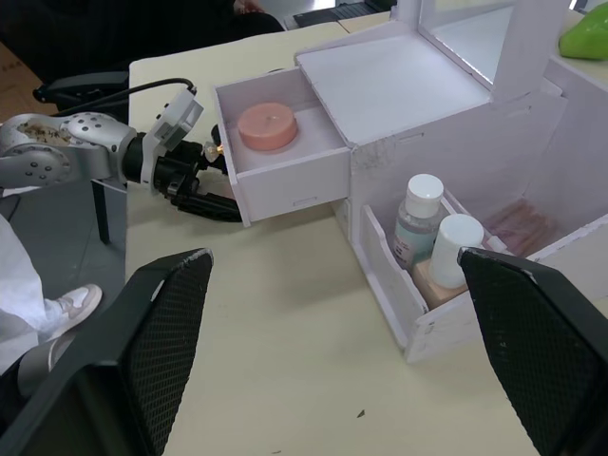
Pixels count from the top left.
<question>If I'm looking through this camera, how far away is the spot at pixel (x=394, y=170)?</question>
<answer>about 0.290 meters</answer>
<question>Which is more close to camera, the spot at pixel (x=307, y=202) or the spot at pixel (x=544, y=256)?</question>
<answer>the spot at pixel (x=544, y=256)</answer>
<question>what is distance of the spot at pixel (x=548, y=47) to the camera</question>
<answer>about 0.239 meters</answer>
<question>What's the distance from my viewpoint to the spot at pixel (x=175, y=265)?</question>
<answer>about 0.078 meters</answer>
<question>How far does the spot at pixel (x=328, y=341) lie from the point of view of this shot?</question>
<answer>about 0.300 meters</answer>
<question>Depth estimate for the spot at pixel (x=257, y=142), please.</question>
<answer>about 0.333 meters</answer>
